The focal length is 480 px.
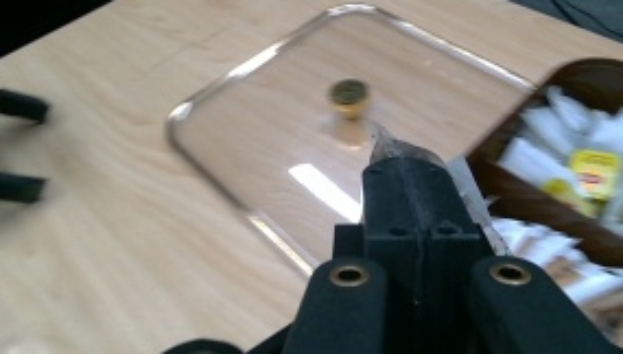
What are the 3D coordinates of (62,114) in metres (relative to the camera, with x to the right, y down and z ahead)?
(-0.229, -0.058, 0.464)

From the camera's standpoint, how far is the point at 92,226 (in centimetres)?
37.6

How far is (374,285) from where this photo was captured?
68 millimetres

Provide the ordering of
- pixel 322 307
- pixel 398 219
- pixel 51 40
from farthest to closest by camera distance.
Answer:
pixel 51 40 > pixel 398 219 > pixel 322 307

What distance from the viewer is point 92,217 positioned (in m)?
0.382

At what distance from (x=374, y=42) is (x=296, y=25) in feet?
0.296

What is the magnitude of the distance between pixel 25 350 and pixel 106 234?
0.086m

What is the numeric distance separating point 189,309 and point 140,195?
112 millimetres

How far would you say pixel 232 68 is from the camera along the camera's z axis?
46.8 centimetres

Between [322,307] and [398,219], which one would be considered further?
[398,219]

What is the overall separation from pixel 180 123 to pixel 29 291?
6.65 inches

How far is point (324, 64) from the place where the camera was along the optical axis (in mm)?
452

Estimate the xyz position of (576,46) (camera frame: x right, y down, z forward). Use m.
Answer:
(0.247, -0.122, 0.416)

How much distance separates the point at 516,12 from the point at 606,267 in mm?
308

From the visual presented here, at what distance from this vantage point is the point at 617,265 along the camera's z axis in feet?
0.804

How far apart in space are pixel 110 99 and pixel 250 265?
0.791 ft

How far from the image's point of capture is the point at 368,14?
1.613 ft

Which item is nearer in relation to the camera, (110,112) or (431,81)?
(431,81)

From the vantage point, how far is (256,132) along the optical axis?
1.343 feet

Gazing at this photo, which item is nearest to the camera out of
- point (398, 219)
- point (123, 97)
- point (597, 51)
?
point (398, 219)

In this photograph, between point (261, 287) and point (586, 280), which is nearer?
point (586, 280)

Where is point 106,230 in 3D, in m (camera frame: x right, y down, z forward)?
(-0.151, 0.039, 0.371)

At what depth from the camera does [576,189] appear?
0.901 feet
